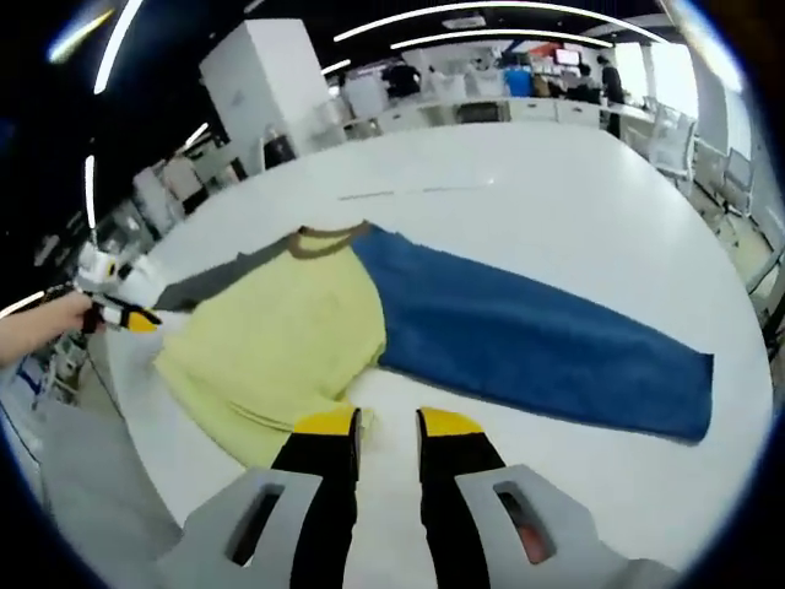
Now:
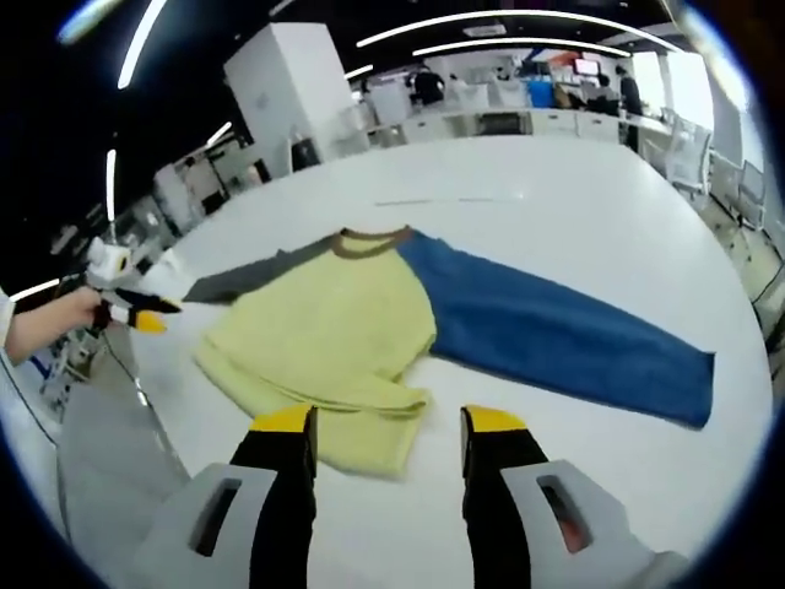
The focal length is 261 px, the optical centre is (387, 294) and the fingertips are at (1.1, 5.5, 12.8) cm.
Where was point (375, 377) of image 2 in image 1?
[317, 393]
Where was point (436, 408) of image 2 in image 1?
[381, 427]
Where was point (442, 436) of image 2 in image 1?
[388, 457]
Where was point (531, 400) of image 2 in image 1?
[494, 418]
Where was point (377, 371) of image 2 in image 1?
[320, 385]
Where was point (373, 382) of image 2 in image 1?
[314, 398]
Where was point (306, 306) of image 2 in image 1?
[258, 312]
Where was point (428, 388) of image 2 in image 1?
[372, 406]
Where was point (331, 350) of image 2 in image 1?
[278, 361]
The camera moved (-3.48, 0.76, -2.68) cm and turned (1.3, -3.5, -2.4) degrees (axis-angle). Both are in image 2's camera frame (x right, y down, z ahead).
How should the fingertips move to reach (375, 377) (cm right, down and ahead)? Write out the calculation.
Match in image 1: (317, 393)
Lens distortion: too large to triangulate
Depth ≈ 21.6 cm
Right of the camera ≈ -1.0 cm
Down from the camera ≈ 7.1 cm
From the fingertips = (right, down, depth) − fingertips = (-1.0, 7.1, 21.6) − (1.1, 5.5, 12.8) = (-2.1, 1.6, 8.8) cm
Would the fingertips close on that exact spot? no
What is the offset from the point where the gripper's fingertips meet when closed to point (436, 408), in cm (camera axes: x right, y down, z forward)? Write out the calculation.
Match in image 1: (381, 427)
Lens distortion: too large to triangulate
Depth ≈ 19.1 cm
Right of the camera ≈ 3.8 cm
Down from the camera ≈ 9.0 cm
From the fingertips = (right, down, depth) − fingertips = (3.8, 9.0, 19.1) − (1.1, 5.5, 12.8) = (2.7, 3.5, 6.3) cm
Would the fingertips close on that exact spot? no
